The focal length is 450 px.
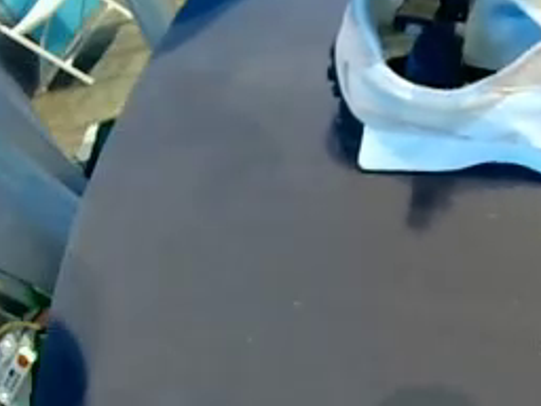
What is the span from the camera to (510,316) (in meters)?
0.23

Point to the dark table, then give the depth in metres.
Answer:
[417, 309], 0.256 metres

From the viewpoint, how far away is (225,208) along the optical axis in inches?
13.51

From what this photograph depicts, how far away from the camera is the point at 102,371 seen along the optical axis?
0.32 meters

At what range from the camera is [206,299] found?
312 millimetres

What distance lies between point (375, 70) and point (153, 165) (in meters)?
0.22

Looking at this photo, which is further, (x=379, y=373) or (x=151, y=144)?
(x=151, y=144)

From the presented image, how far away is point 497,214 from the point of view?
26.7cm

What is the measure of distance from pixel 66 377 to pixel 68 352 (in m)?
0.02

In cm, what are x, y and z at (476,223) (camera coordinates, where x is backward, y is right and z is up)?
(-26.9, 13.4, -1.1)

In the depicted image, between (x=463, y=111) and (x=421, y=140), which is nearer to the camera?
(x=463, y=111)

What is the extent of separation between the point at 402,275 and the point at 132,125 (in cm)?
30.9

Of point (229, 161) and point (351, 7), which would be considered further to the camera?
point (229, 161)

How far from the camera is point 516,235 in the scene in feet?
0.84

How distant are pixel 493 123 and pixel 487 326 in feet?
0.41

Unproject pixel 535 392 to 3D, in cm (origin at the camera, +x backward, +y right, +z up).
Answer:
(-20.6, 15.0, -10.8)

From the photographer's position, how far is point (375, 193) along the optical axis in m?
0.30

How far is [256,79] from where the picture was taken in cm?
40.4
